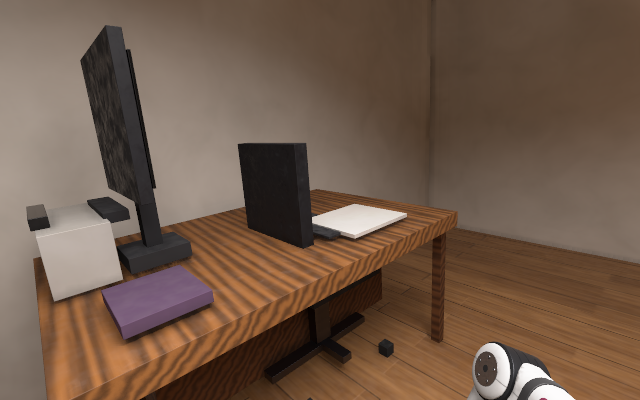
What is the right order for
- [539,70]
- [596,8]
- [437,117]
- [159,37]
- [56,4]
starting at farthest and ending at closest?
[437,117]
[539,70]
[596,8]
[159,37]
[56,4]

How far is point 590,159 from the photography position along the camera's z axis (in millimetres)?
2661

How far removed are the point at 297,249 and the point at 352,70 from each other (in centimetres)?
193.4

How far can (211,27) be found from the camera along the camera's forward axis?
1.897 m

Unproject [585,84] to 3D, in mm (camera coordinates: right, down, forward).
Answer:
(2115, -920, 2589)

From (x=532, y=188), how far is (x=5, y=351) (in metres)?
3.812

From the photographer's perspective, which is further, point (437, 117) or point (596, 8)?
point (437, 117)

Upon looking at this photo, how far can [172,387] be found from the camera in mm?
1292

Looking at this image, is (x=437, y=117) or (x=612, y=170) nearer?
(x=612, y=170)

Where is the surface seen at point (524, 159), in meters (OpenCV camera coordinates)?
(1.897, -0.376, 3.013)

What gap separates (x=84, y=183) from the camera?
5.206 ft

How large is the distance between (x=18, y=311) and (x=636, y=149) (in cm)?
398.5

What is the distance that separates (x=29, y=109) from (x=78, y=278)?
90.3 cm

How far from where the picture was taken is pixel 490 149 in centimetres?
321.5

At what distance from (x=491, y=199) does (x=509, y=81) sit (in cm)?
113.0

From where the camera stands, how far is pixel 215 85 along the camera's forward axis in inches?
77.04

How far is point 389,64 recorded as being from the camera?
9.936ft

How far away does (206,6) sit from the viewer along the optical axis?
73.34 inches

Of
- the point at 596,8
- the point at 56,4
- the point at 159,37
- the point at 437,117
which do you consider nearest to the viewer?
the point at 56,4

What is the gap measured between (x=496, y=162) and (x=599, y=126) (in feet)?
2.668

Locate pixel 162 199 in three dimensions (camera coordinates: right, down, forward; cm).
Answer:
(-89.1, -0.3, 183.8)

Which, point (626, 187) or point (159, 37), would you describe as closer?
point (159, 37)

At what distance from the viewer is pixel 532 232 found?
3089 mm
